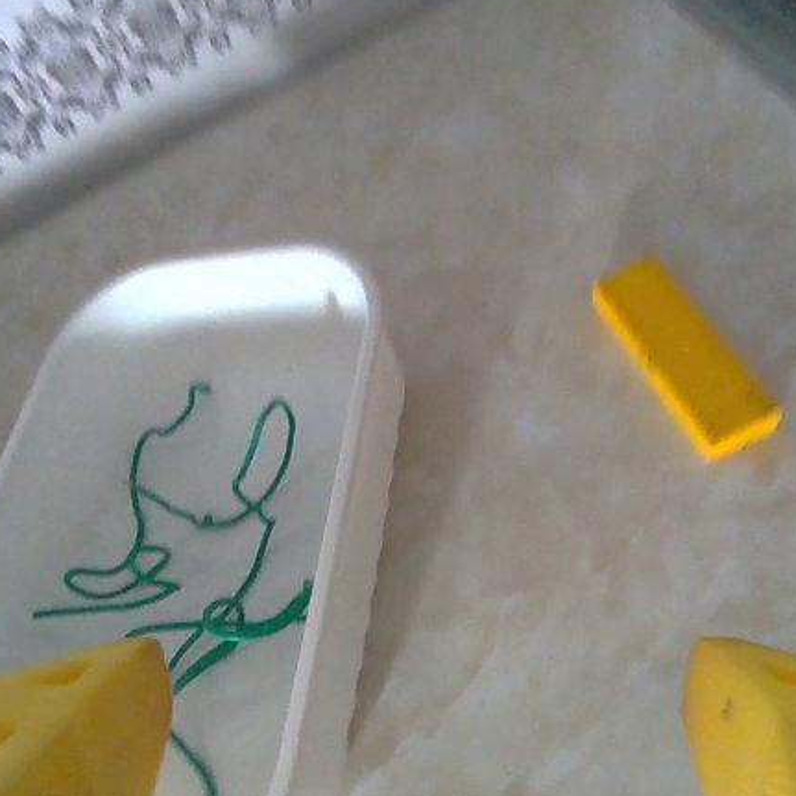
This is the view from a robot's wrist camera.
Does the white tray located at (257, 324) lie left or right of the jaws?

Left

How far forward, along the gripper's axis, is the white tray located at (257, 324) from the tips of the jaws? A rough figure will do.

29 centimetres

